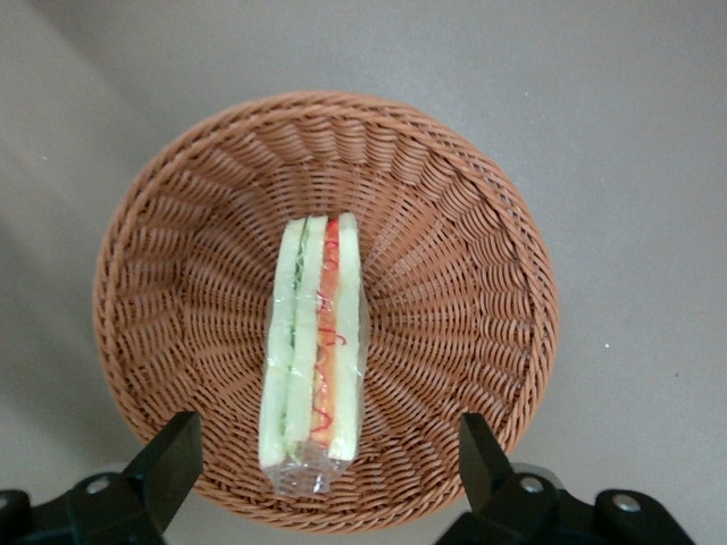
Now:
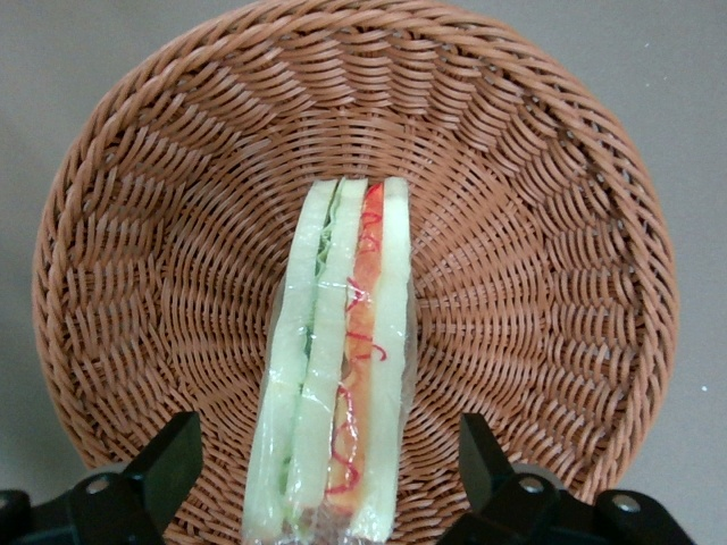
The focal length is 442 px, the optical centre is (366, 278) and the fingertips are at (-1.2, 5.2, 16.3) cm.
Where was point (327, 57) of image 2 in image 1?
[288, 134]
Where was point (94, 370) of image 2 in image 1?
[142, 375]
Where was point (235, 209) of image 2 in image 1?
[233, 245]
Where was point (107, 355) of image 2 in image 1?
[149, 363]
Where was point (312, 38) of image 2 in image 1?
[276, 125]
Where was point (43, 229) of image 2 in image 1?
[98, 275]
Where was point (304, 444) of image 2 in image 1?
[294, 403]
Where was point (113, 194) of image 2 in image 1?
[144, 245]
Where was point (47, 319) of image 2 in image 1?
[106, 340]
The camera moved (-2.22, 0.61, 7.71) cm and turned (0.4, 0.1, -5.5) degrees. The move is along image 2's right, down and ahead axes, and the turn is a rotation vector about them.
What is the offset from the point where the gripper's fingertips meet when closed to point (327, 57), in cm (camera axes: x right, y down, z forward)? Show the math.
Match in image 1: (288, 134)
Lens distortion: small
Corrected for the turn = (288, 134) rotated by (-0.4, -0.1, 5.5) degrees = (301, 131)
Disparity in y = 131 - 57 = 74 px
Pixels from centre = 131 - 278 = -147 px
Depth = (focal length · move down - pixels from centre · move ahead) / disparity = (442 · 0.61 - (-147) · 7.71) / 74 = (269.62 - (-1133.37)) / 74 = 1402.99 / 74 = 19.0 cm
Right of the camera = (x - centre x) · depth / focal length = (327 - 366) · 19.0 / 442 = -1.7 cm
Down from the camera = (y - centre y) · depth / focal length = (57 - 278) · 19.0 / 442 = -9.5 cm
From the fingertips = (right, down, depth) - fingertips = (-1.7, -9.5, 19.0) - (-1.2, 5.2, 16.3) = (-0.5, -14.7, 2.7) cm
Between the fingers? no
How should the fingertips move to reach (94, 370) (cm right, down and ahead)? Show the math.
Match in image 1: (142, 375)
Lens distortion: small
Corrected for the turn = (142, 375) rotated by (-0.4, -0.1, 5.5) degrees = (132, 356)
Disparity in x = 132 - 94 = 38 px
Pixels from centre = 132 - 366 = -234 px
Depth = (focal length · move right - pixels from centre · move ahead) / disparity = (442 · (-2.22) - (-234) · 7.71) / 38 = (-981.24 - (-1804.14)) / 38 = 822.9 / 38 = 21.7 cm
Right of the camera ≈ -13.5 cm
Down from the camera ≈ 4.6 cm
From the fingertips = (right, down, depth) - fingertips = (-13.5, 4.6, 21.7) - (-1.2, 5.2, 16.3) = (-12.3, -0.6, 5.4) cm
Between the fingers? no
